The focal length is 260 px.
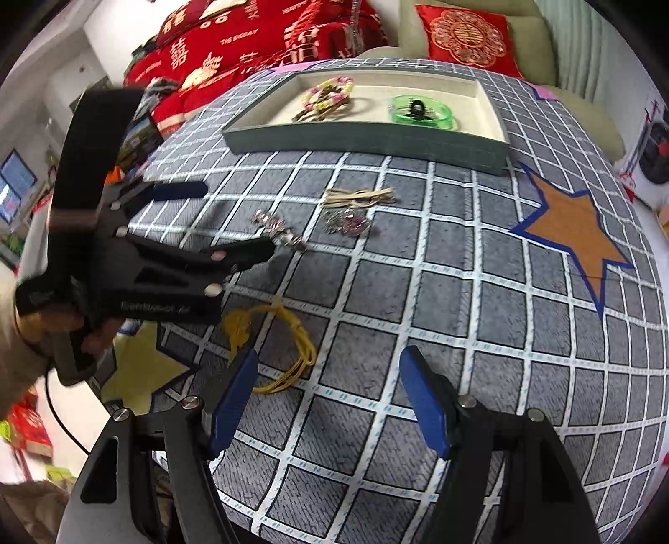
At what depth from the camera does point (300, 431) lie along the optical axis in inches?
4.70

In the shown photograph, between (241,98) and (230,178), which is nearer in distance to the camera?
(230,178)

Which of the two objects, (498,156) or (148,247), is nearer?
(148,247)

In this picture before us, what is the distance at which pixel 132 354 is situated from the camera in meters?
0.16

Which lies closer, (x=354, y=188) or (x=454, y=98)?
(x=354, y=188)

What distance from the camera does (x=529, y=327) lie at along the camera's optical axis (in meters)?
0.12

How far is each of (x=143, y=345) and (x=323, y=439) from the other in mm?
156

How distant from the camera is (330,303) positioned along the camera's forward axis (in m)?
0.15

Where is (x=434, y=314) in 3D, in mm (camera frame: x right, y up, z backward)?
(60, -16, -134)

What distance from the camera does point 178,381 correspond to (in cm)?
14.4

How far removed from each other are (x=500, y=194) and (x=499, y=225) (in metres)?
0.04

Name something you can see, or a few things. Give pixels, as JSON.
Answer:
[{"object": "yellow cord", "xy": [289, 352]}]

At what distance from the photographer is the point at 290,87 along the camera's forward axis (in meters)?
0.31

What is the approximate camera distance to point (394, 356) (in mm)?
128

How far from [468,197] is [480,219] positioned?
0.02 meters

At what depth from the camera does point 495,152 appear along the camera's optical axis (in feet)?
0.51

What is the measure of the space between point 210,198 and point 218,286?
160 mm

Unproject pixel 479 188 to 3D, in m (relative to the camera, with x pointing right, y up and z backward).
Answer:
(0.122, 0.078, -0.169)
